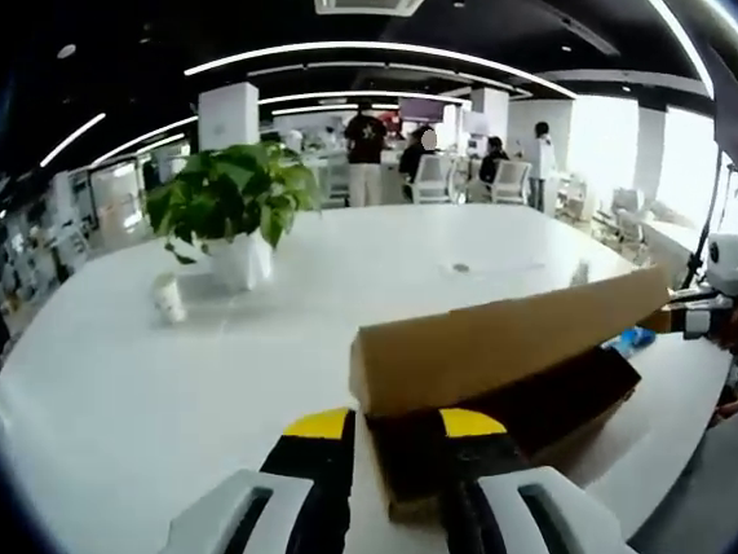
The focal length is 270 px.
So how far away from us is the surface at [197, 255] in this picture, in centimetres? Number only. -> 74.4
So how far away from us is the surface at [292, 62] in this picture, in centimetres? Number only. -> 378.1
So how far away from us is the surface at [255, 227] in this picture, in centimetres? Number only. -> 47.5
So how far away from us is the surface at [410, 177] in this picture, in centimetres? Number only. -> 277.6
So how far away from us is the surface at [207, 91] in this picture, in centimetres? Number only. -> 374.7
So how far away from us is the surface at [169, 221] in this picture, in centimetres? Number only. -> 36.6
